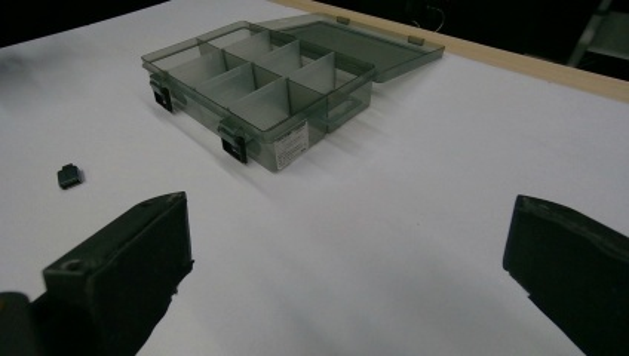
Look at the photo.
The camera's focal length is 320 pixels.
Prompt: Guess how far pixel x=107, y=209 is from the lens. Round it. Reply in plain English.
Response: Seen from the camera, pixel x=107, y=209 lies at a depth of 24 cm.

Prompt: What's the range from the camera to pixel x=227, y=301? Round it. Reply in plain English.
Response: The distance from the camera to pixel x=227, y=301 comes out to 18 cm.

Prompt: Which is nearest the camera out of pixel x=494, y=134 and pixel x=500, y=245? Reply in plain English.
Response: Checking pixel x=494, y=134 against pixel x=500, y=245, the one with less depth is pixel x=500, y=245.

